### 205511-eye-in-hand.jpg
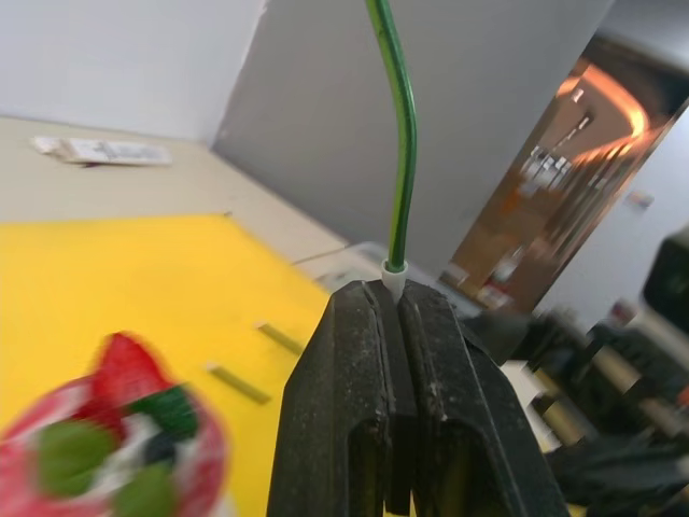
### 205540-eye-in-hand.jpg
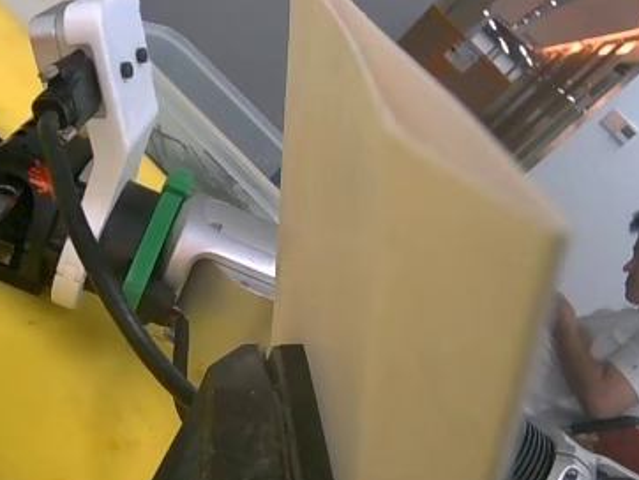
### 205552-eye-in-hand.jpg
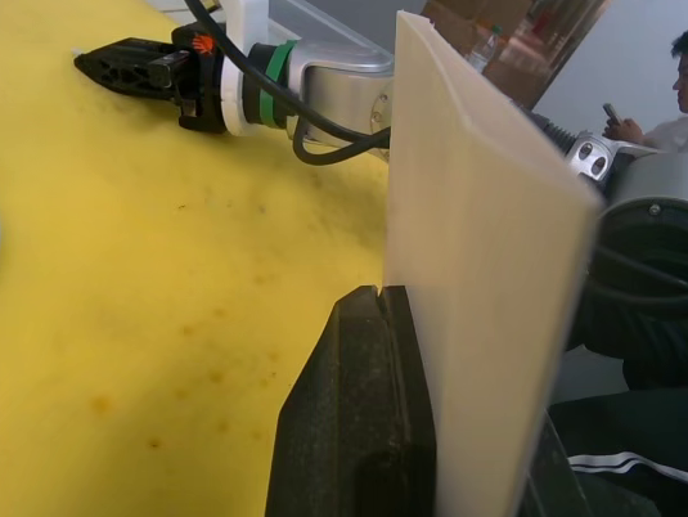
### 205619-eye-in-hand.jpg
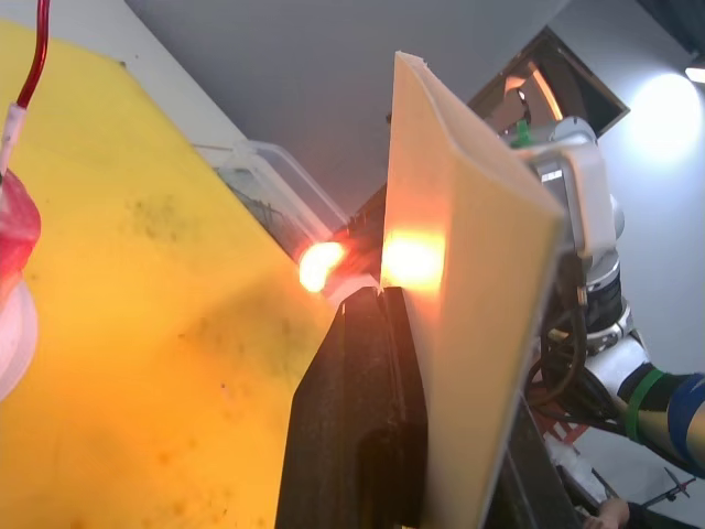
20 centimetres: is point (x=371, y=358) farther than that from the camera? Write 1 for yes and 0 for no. 0
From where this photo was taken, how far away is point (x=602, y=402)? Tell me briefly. Looks like 34.2 centimetres.
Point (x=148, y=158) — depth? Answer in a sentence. I'd say 38.6 centimetres.
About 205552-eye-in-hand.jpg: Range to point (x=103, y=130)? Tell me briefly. Around 27.8 centimetres.
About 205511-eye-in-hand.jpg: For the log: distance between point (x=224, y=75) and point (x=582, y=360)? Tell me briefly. roughly 80.1 centimetres
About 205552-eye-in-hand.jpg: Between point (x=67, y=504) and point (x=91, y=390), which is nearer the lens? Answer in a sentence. Pretty sure it's point (x=67, y=504).
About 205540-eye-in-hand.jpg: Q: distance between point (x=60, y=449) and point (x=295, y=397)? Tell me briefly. Straight line: 17.9 centimetres.
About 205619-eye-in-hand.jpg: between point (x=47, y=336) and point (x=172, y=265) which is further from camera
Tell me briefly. Point (x=172, y=265), I'd say.
